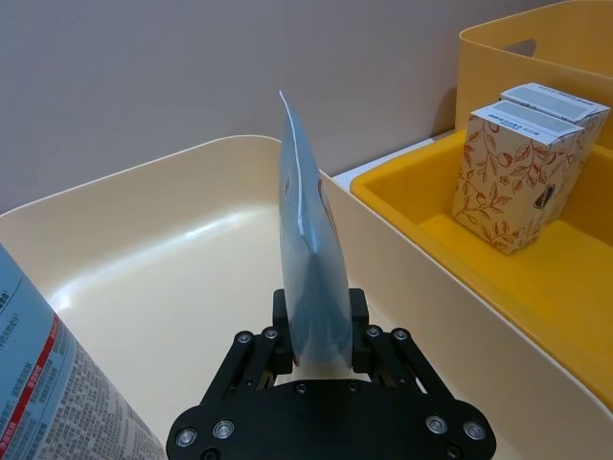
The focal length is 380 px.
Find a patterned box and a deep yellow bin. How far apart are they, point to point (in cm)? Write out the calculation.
Patterned box: at (515, 146), depth ≈ 25.1 cm
Deep yellow bin: at (552, 287), depth ≈ 27.3 cm
Offset in the image plane ≈ 10.6 cm
Depth offset = 27.3 - 25.1 = 2.2 cm
Straight-line distance = √(offset in the image plane² + depth offset²) = √(10.6² + 2.2²) = 10.8 cm
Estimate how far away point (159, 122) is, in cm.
30.4
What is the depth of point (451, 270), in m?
0.21
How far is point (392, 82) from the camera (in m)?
0.39
